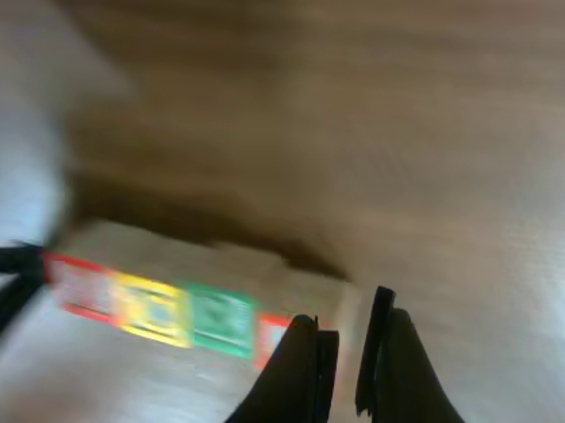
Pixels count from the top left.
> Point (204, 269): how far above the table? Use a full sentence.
Measured up from the table, point (204, 269) is at 1.6cm.
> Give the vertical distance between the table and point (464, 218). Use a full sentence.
Relative to the table, the height of point (464, 218) is 0.0cm.
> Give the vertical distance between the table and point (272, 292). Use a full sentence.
Relative to the table, the height of point (272, 292) is 1.9cm.
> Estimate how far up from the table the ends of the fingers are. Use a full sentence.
The fingertips are 7.7cm off the table.
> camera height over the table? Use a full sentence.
The lens's height over the table is 15.1cm.
